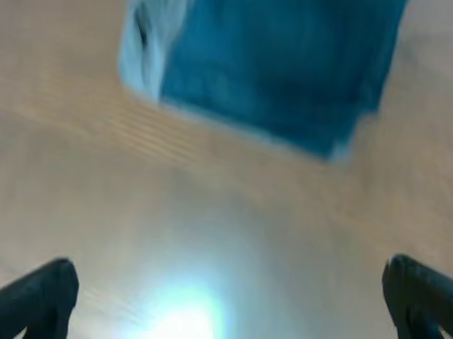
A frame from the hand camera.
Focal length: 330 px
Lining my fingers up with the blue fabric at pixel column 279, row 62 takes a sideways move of 5.4 centimeters right.
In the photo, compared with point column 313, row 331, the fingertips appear higher.
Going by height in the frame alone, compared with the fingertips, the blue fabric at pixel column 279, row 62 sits higher.
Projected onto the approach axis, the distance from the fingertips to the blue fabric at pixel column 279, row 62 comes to 30.3 centimeters.
